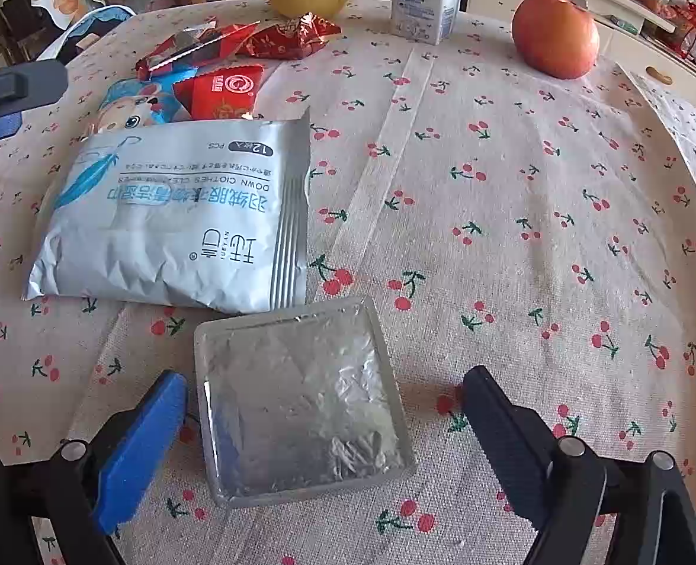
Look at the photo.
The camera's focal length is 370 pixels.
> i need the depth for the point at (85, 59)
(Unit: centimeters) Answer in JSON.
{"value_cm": 27.0}
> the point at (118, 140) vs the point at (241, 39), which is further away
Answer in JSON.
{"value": "point at (241, 39)"}
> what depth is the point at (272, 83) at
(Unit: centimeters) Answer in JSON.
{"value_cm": 20.8}
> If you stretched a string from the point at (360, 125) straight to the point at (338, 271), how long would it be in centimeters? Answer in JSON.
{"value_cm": 9.2}
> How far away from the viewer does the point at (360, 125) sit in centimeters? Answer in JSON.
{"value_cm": 18.4}
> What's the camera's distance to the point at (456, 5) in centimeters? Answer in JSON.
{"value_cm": 22.3}
